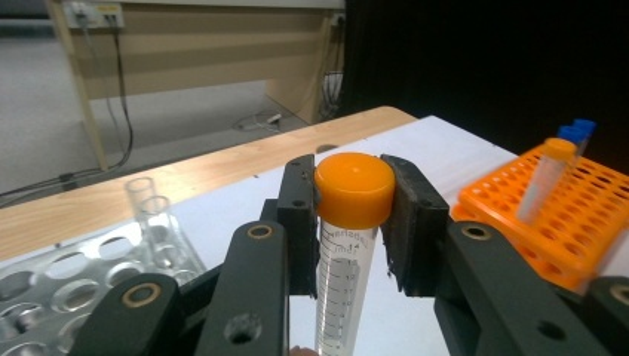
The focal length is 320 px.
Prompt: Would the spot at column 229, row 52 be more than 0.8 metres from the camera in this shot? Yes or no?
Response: Yes.

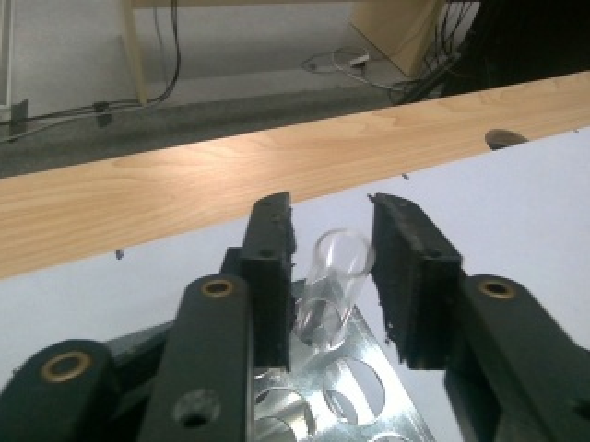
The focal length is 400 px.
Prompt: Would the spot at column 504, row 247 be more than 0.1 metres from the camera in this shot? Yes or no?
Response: Yes.

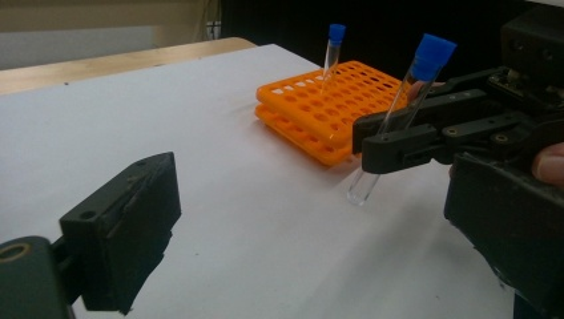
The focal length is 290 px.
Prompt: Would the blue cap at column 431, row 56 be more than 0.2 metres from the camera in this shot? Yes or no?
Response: No.

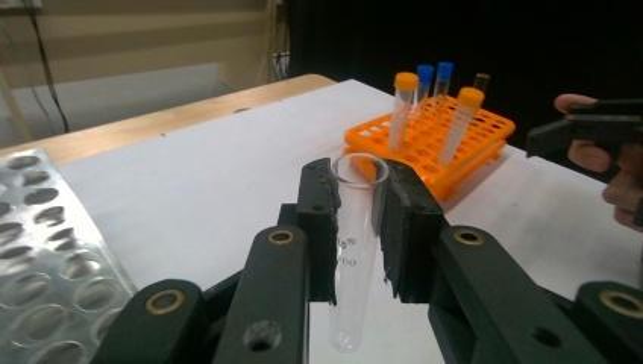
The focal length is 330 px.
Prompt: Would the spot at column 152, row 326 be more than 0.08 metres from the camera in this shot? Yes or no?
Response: No.

